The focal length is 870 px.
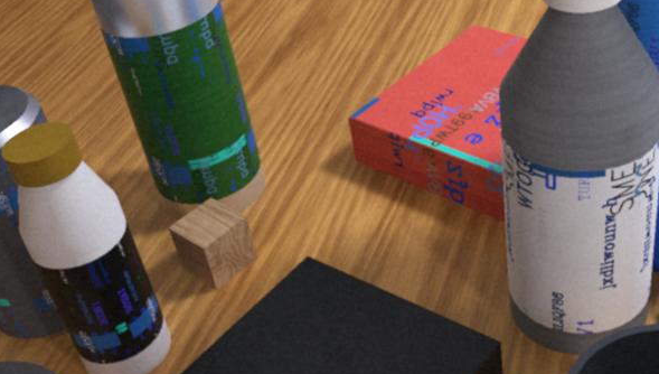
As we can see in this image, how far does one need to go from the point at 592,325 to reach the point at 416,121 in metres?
0.174

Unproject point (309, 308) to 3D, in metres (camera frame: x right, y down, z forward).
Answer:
(-0.010, 0.058, 0.421)

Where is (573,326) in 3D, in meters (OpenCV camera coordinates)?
(0.110, 0.063, 0.390)

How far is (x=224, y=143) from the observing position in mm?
499

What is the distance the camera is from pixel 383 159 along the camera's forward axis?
0.528 metres

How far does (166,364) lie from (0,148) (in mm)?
132

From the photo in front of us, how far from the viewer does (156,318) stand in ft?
1.421

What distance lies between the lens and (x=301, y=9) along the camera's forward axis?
0.737 meters

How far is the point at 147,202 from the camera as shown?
552mm

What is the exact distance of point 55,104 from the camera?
67.1cm

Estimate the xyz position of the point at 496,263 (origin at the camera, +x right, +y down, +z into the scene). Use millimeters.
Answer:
(88, 41, 458)

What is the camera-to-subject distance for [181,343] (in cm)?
45.0

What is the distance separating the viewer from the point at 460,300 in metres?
0.441

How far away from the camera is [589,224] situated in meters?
0.353
